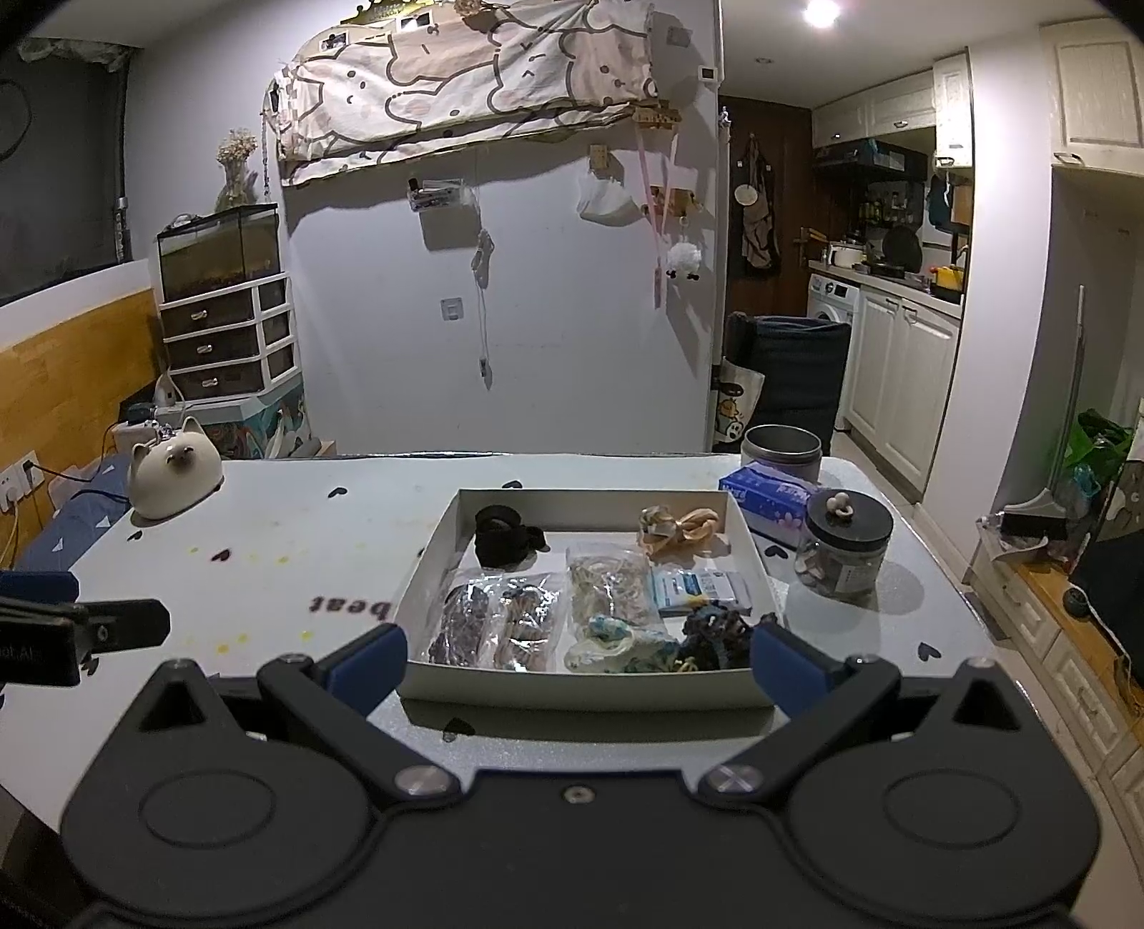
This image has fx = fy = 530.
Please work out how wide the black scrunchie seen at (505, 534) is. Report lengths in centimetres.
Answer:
about 7.9 centimetres
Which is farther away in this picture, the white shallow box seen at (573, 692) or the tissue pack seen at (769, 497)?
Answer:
the tissue pack
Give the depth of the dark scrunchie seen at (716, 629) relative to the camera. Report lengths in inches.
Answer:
about 15.9 inches
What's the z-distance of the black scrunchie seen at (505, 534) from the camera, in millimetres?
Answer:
about 569 millimetres
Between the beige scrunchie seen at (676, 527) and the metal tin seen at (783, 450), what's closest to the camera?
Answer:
the beige scrunchie
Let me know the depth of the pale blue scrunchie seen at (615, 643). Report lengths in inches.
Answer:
about 16.4 inches
